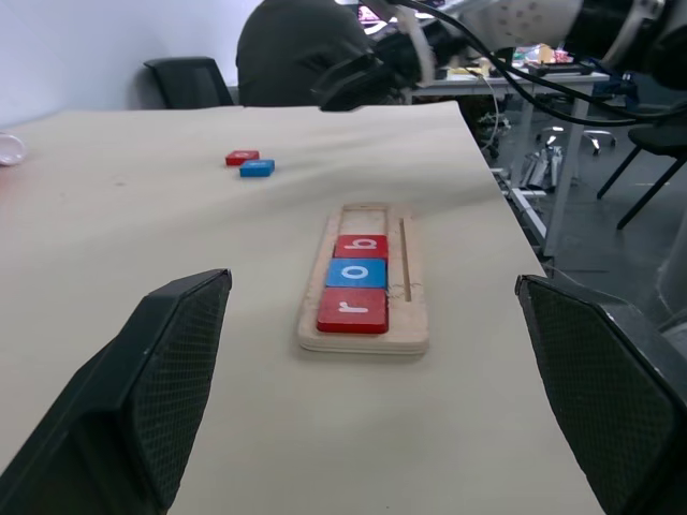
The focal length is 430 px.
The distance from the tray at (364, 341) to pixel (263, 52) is 35.2 inches.
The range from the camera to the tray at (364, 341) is 7.3 inches.
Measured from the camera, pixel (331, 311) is 7.7 inches away.
